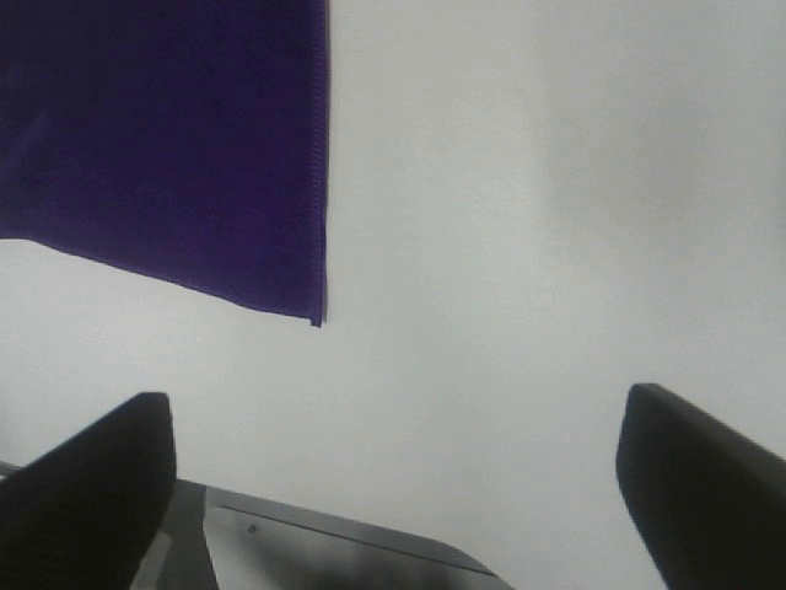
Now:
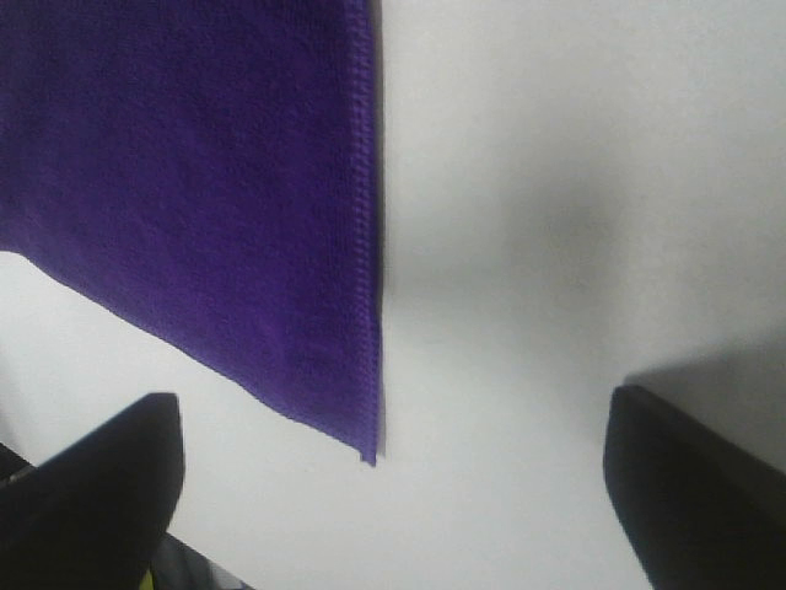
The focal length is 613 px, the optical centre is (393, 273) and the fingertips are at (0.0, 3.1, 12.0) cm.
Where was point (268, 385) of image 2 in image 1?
[247, 291]
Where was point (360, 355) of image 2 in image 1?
[312, 250]
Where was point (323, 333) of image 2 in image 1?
[288, 238]
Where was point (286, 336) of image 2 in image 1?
[265, 246]
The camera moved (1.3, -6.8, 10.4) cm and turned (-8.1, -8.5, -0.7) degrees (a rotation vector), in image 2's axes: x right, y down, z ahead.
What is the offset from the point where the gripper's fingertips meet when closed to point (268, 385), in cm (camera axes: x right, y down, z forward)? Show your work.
Same point in image 1: (247, 291)
Lens distortion: small
With the camera's turn undone = (247, 291) rotated by (8.1, 8.5, 0.7) degrees = (340, 203)
Shift in y = 203 - 385 = -182 px
Pixels from centre = 203 - 273 = -70 px
Depth = (focal length * move down - pixels from centre * move ahead) / shift = (613 * (-6.8) - (-70) * 10.4) / (-182) = (-4168.4 - (-728)) / (-182) = -3440.4 / (-182) = 18.9 cm
Right of the camera = (x - centre x) * depth / focal length = (268 - 393) * 18.9 / 613 = -3.9 cm
Down from the camera = (y - centre y) * depth / focal length = (385 - 273) * 18.9 / 613 = 3.5 cm
From the fingertips = (right, down, depth) - fingertips = (-3.9, 3.5, 18.9) - (0.0, 3.1, 12.0) = (-3.9, 0.4, 6.9) cm
Between the fingers? no
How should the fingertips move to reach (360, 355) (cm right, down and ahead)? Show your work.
Same point in image 1: (312, 250)
Lens distortion: small
With the camera's turn undone = (312, 250) rotated by (8.1, 8.5, 0.7) degrees = (404, 162)
Shift in y = 162 - 355 = -193 px
Pixels from centre = 162 - 273 = -111 px
Depth = (focal length * move down - pixels from centre * move ahead) / shift = (613 * (-6.8) - (-111) * 10.4) / (-193) = (-4168.4 - (-1154.4)) / (-193) = -3014 / (-193) = 15.6 cm
Right of the camera = (x - centre x) * depth / focal length = (360 - 393) * 15.6 / 613 = -0.8 cm
Down from the camera = (y - centre y) * depth / focal length = (355 - 273) * 15.6 / 613 = 2.1 cm
From the fingertips = (right, down, depth) - fingertips = (-0.8, 2.1, 15.6) - (0.0, 3.1, 12.0) = (-0.8, -1.0, 3.6) cm
Between the fingers? no
